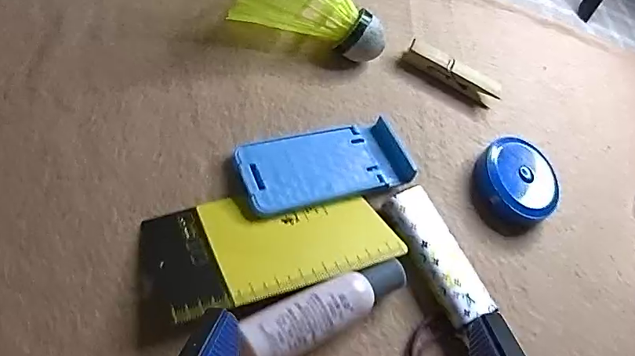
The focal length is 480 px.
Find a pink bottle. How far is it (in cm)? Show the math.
Position in the image: (310, 319)
Opposite edges: (309, 289), (334, 337)
Size in the image = √((334 − 309)² + (337 − 289)²) = 54 px
Physical size ≈ 2.0 cm
Depth = focal length × physical size ÷ size in the image = 480 × 2.0 ÷ 54 = 17.8 cm
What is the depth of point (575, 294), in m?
0.240
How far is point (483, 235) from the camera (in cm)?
23.5
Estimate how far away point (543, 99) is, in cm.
30.3
